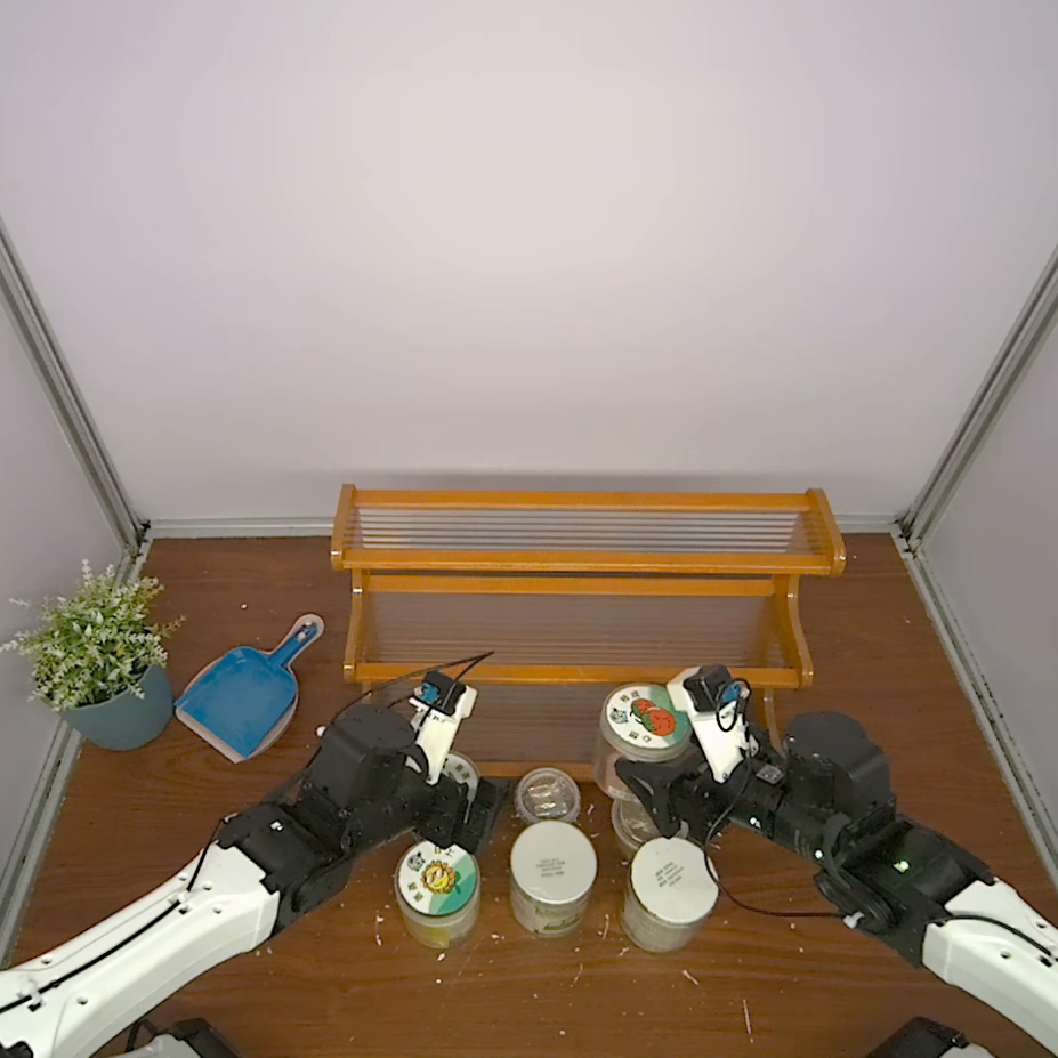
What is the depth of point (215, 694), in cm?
104.4
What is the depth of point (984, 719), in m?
1.06
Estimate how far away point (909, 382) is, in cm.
107.0
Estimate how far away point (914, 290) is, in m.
0.98
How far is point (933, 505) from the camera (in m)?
1.20
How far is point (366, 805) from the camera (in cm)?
63.5
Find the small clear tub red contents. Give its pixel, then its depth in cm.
(544, 793), 89.4 cm
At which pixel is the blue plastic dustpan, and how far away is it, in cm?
(241, 700), 104.8 cm
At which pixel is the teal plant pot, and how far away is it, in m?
(131, 719), 0.915 m
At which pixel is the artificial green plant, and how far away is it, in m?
(94, 640), 0.890 m
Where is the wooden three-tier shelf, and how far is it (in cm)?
(501, 594), 95.9 cm
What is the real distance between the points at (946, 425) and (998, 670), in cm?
33.6
